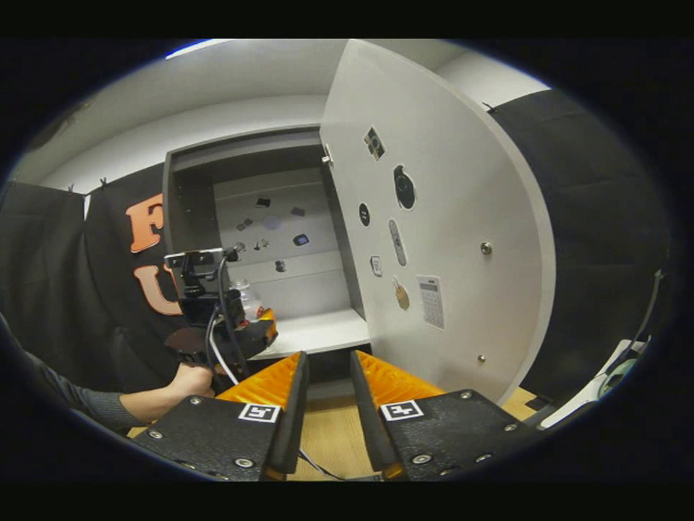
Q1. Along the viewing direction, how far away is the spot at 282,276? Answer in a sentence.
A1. The distance from the camera to the spot at 282,276 is 30 in.

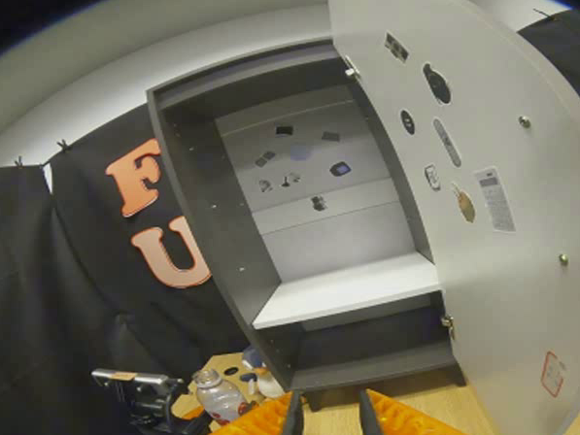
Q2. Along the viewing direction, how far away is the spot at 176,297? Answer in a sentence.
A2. The distance from the camera to the spot at 176,297 is 43 in.

